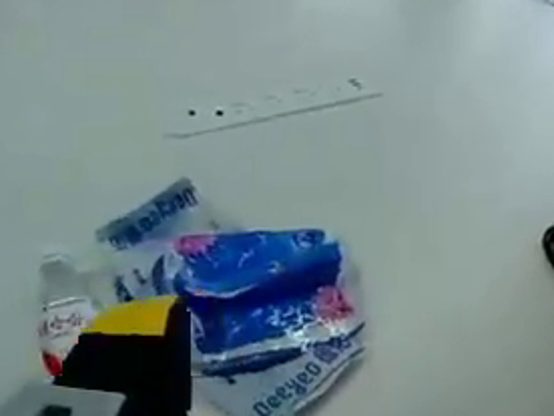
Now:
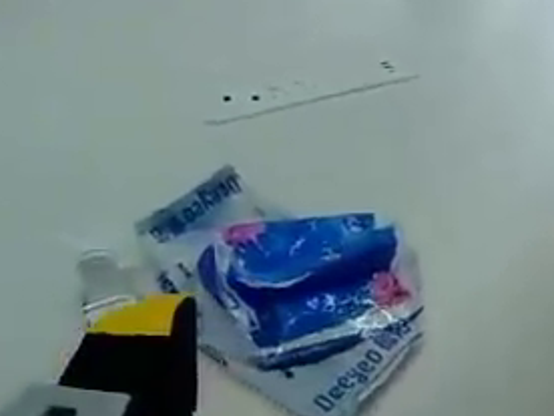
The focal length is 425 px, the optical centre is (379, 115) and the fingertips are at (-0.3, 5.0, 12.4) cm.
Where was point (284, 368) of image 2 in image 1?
[226, 375]
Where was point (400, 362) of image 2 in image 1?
[340, 375]
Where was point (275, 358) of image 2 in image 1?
[219, 365]
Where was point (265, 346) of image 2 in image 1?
[208, 353]
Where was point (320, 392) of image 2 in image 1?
[259, 400]
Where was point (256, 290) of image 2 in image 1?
[202, 299]
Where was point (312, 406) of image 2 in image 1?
[250, 412]
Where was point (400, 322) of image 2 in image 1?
[341, 337]
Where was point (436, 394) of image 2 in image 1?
[376, 408]
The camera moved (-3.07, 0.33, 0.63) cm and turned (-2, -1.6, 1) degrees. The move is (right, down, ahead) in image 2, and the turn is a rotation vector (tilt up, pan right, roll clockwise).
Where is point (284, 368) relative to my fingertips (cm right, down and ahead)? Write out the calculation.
Match in image 1: (226, 375)
Lens distortion: too large to triangulate
Depth ~ 23.6 cm
Right of the camera ~ -6.2 cm
Down from the camera ~ 16.5 cm
Offset = (right, down, depth) - fingertips = (-6.2, 16.5, 23.6) - (-0.3, 5.0, 12.4) = (-5.9, 11.5, 11.2) cm
Is that point where the fingertips would close? no
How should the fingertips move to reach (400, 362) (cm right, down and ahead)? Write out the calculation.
Match in image 1: (340, 375)
Lens distortion: too large to triangulate
Depth ~ 26.7 cm
Right of the camera ~ 1.5 cm
Down from the camera ~ 17.7 cm
Offset = (right, down, depth) - fingertips = (1.5, 17.7, 26.7) - (-0.3, 5.0, 12.4) = (1.8, 12.7, 14.3) cm
Is that point where the fingertips would close? no
